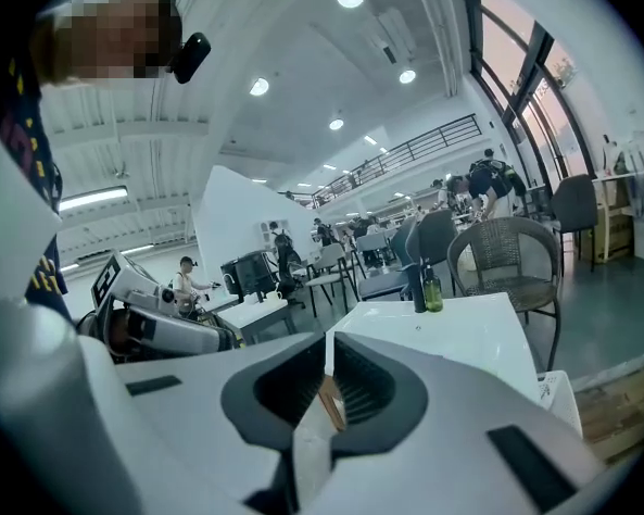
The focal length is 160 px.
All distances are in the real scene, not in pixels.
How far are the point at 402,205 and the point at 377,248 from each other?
282.0 cm

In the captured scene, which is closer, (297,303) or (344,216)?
(297,303)

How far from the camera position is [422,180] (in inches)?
170.69

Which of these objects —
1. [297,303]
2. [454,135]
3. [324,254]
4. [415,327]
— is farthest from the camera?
[454,135]

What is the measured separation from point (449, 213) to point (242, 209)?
3.794 metres

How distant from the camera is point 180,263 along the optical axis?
2.184 meters

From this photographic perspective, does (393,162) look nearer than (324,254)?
No

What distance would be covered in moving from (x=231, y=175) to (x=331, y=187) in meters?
3.612

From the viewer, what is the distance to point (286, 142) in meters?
4.026

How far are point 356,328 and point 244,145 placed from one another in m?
4.977

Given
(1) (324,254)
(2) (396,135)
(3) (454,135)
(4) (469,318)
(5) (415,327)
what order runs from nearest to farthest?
(4) (469,318), (5) (415,327), (1) (324,254), (3) (454,135), (2) (396,135)

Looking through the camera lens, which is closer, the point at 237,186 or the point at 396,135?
the point at 237,186

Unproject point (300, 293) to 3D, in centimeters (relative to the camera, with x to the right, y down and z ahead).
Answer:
(-39.5, 65.8, 290.8)

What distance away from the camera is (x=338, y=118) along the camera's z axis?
3.719 metres

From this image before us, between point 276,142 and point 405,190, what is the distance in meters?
4.337

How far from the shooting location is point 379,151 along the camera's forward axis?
4931mm

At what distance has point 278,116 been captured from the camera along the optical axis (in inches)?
124.99

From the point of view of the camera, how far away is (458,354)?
0.334 m

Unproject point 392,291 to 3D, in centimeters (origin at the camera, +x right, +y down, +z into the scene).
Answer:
(44.5, 22.0, 97.0)

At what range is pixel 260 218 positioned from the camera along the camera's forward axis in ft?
12.565

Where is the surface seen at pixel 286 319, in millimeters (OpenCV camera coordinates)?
(-277, 480, 1205)

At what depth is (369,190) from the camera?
5.319m

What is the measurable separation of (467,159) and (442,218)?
4635mm
